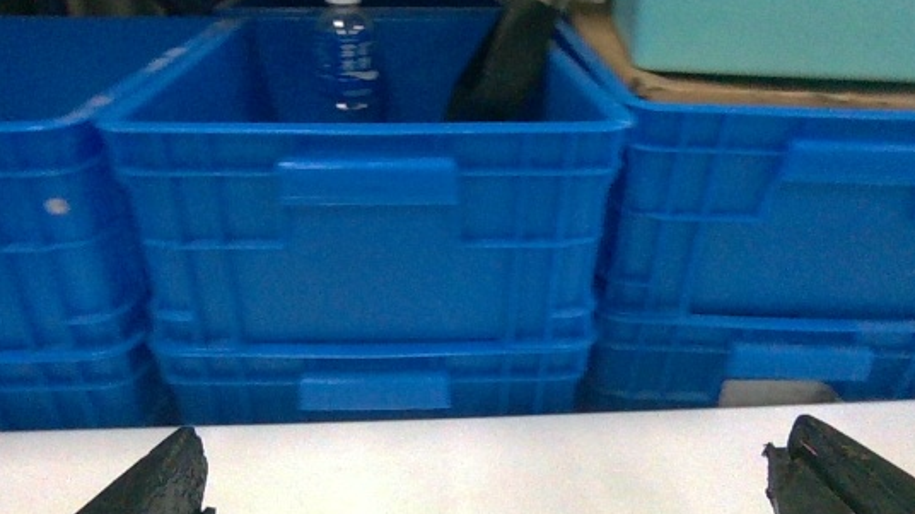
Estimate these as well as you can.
How far forward must the end effector still travel before its fingertips come level with the blue crate near (292, 229)? Tell me briefly.
Looks like 312 mm.
Tell me the sideways distance I'd have to cover to line up with the blue crate near (292, 229). Tell me briefly.
Looks like 94 mm left.
